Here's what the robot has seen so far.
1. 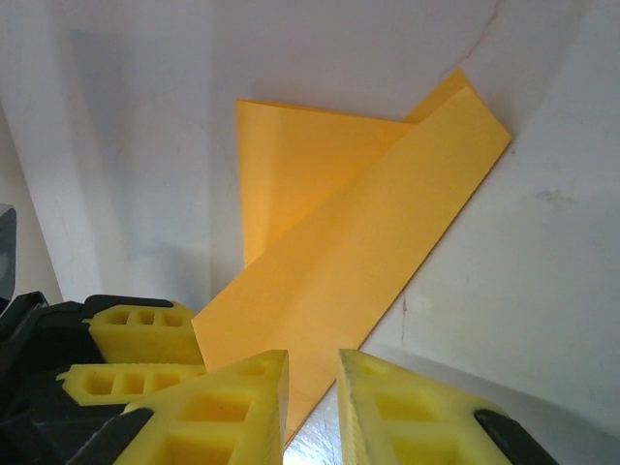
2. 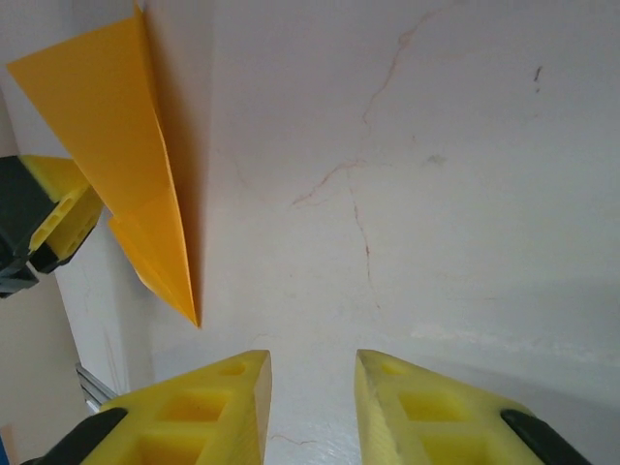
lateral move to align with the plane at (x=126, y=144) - Left: 115 mm
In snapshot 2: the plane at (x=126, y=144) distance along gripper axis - 162 mm
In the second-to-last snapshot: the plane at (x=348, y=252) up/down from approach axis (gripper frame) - Up: 21 mm
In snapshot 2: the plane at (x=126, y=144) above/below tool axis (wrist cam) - Up: 16 mm
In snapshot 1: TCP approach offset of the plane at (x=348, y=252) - 21 mm
